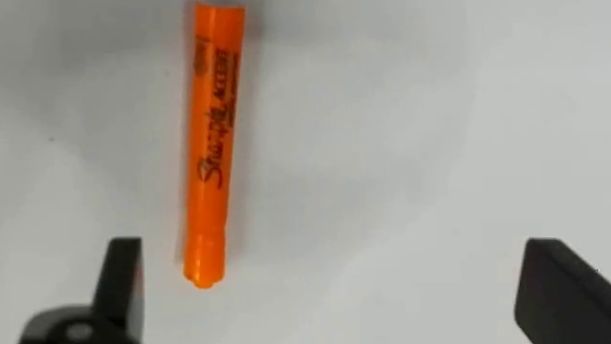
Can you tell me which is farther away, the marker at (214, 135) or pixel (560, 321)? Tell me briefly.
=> the marker at (214, 135)
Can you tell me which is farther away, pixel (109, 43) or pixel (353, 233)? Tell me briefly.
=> pixel (353, 233)
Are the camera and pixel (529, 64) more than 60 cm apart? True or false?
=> false
